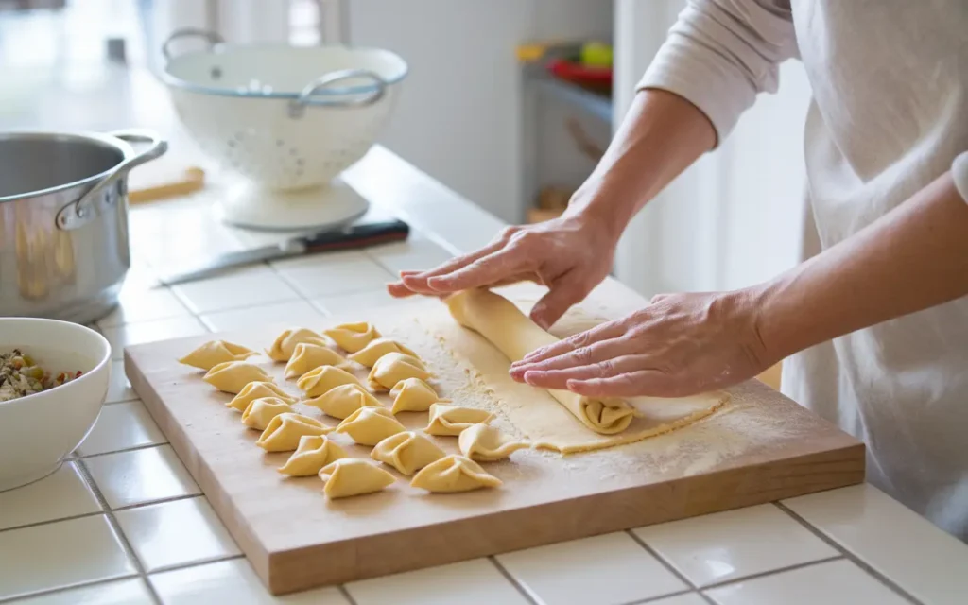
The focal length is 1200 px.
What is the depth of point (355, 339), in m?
1.229
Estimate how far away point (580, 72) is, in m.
3.275
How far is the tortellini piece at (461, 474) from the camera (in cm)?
93.6
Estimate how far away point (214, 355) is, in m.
1.169
